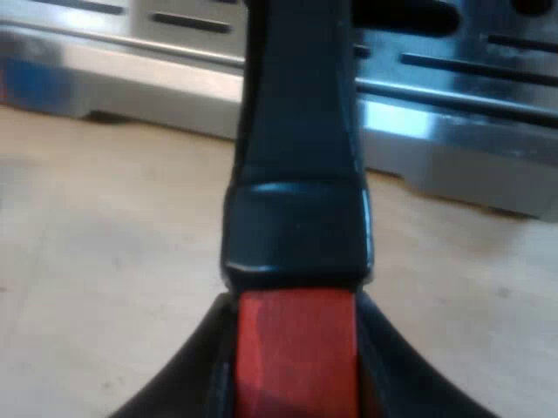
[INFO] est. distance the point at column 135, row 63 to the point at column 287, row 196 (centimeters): 15.9
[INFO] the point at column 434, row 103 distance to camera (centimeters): 21.5
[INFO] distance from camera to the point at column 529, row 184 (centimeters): 22.2
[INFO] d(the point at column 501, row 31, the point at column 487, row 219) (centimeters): 9.2
